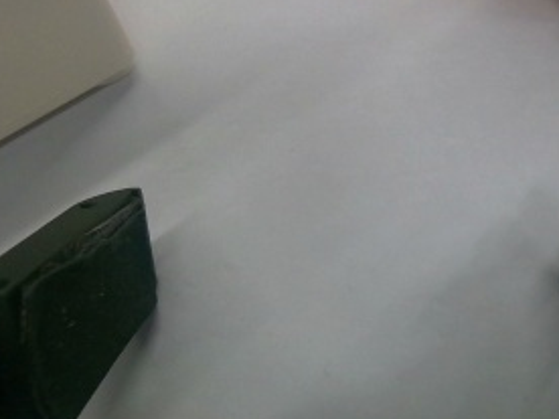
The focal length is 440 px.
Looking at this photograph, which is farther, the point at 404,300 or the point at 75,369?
the point at 404,300

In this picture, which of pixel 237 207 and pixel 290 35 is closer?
pixel 237 207

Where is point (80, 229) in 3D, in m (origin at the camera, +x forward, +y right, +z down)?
(0.073, -0.031, 0.003)

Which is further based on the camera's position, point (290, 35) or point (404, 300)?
point (290, 35)

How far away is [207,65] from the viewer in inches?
4.49

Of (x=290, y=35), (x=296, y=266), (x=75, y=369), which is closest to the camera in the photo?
(x=75, y=369)

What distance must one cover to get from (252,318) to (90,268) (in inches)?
1.42

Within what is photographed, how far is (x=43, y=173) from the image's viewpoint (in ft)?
0.345

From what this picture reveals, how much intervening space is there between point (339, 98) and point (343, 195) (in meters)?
0.026

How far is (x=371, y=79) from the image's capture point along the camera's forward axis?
10.9cm

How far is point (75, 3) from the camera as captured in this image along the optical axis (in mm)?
108

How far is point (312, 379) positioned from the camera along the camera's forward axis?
0.291 feet

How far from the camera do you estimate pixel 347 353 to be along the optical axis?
9.0 centimetres

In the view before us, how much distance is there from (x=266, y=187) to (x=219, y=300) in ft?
0.087

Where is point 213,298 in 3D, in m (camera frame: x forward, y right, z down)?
(0.090, -0.013, 0.018)

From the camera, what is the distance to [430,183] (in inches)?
4.11

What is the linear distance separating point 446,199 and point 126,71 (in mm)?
84

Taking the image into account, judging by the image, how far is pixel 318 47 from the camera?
0.377 feet

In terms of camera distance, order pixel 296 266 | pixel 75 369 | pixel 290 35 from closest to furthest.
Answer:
pixel 75 369 < pixel 296 266 < pixel 290 35

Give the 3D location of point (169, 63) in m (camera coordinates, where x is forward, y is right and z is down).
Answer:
(0.116, -0.027, -0.037)

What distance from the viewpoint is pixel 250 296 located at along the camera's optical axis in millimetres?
93

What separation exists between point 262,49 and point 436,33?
0.051m

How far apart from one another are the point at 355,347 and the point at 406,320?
0.012 m
